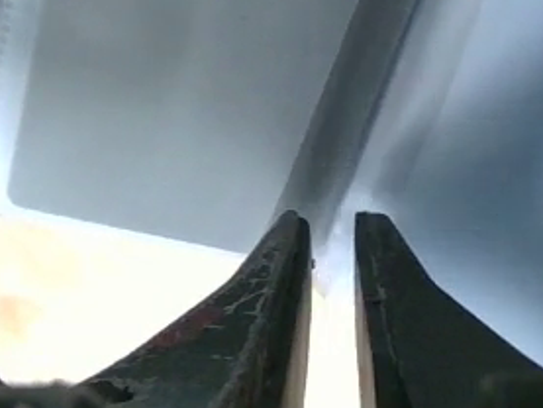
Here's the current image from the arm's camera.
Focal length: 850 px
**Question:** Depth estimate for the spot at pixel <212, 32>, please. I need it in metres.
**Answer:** approx. 0.130 m

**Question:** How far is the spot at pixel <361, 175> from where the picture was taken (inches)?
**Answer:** approx. 5.6 in

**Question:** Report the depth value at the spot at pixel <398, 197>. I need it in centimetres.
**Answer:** approx. 13.8 cm

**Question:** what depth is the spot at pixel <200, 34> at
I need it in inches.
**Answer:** approx. 5.2 in

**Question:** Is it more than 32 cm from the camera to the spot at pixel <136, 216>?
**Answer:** no

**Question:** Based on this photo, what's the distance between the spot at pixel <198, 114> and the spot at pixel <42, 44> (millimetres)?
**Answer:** approx. 26 mm

